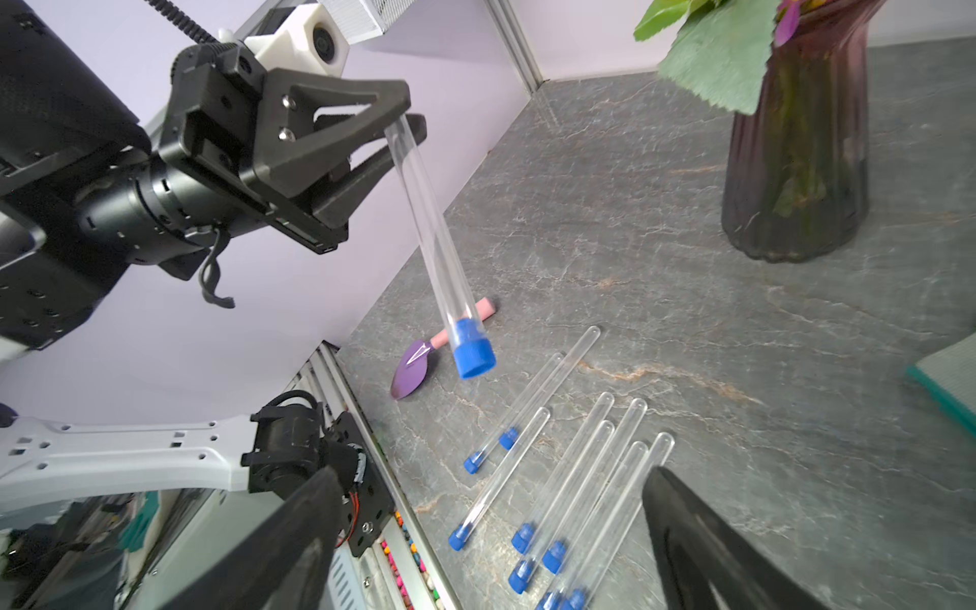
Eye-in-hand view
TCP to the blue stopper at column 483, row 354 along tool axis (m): 0.034
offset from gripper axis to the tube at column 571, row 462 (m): right by 0.076 and down by 0.195
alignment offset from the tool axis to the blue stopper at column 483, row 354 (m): left by 0.003 and up by 0.019
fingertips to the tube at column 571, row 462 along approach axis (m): 0.168
